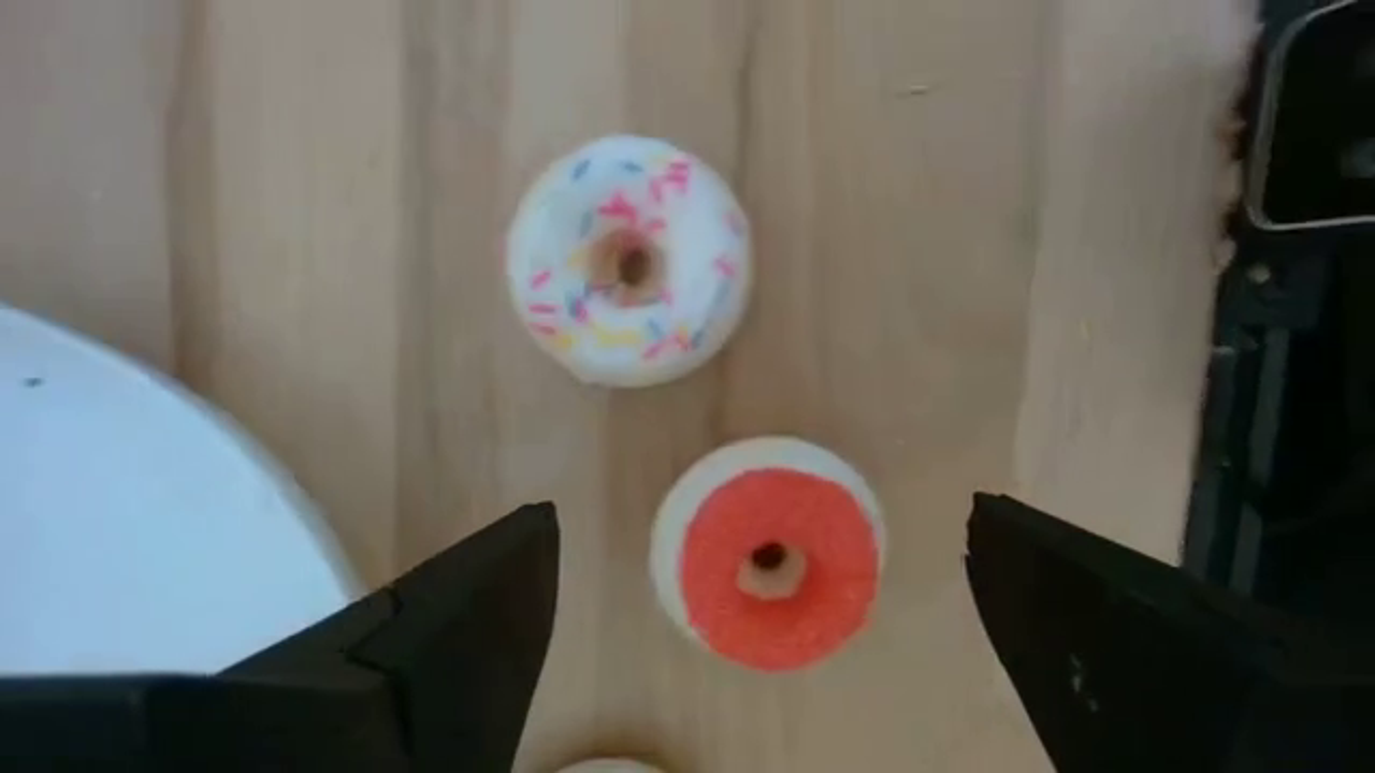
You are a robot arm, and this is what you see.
gripper opening for the tiny red donut at [780, 505]: 41 millimeters.
gripper opening for the white sprinkled donut at [628, 239]: 49 millimeters.
